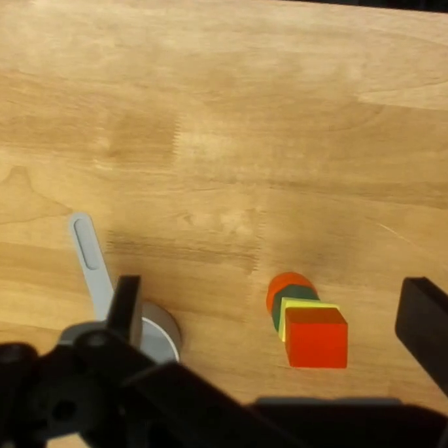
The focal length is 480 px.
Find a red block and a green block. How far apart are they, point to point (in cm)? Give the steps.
Red block: pixel (315, 324), depth ≈ 27.7 cm
Green block: pixel (300, 295), depth ≈ 34.2 cm
Gap in the image plane ≈ 1.2 cm
Depth gap = 34.2 - 27.7 = 6.5 cm
Total distance = sqrt(gap in the image plane^2 + depth gap^2) = sqrt(1.2^2 + 6.5^2) = 6.6 cm
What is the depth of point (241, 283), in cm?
42.3
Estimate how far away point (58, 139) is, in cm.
41.9
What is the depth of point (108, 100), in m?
0.41
